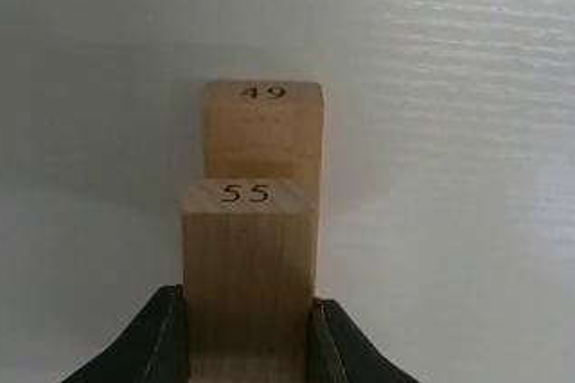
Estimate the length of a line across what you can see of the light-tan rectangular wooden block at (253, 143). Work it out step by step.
Real span ≈ 2.4 cm
Opposite edges: (203, 143), (322, 143)
Span in pixels = 322 - 203 = 119 px
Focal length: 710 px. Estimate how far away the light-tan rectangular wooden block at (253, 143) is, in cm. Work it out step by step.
Distance from the camera = focal length · real span / span in pixels = 710 · 2.4 / 119 = 14.3 cm
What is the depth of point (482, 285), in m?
0.172
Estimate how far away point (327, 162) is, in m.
0.159
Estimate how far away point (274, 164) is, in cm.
14.7
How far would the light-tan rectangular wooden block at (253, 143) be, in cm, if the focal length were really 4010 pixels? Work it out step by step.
Distance from the camera = focal length · real span / span in pixels = 4010 · 2.4 / 119 = 80.9 cm
